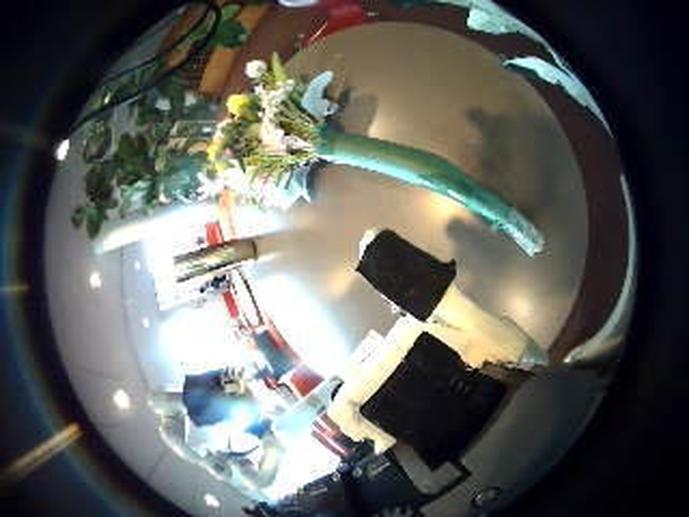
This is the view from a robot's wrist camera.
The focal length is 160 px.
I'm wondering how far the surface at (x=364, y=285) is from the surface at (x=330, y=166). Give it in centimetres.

19.3

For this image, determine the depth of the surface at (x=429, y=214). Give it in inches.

6.4

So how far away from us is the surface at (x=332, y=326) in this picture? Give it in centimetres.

34.0

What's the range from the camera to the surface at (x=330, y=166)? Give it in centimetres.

23.4

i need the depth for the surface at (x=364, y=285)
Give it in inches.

9.9

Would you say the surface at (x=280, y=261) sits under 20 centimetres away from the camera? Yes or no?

no

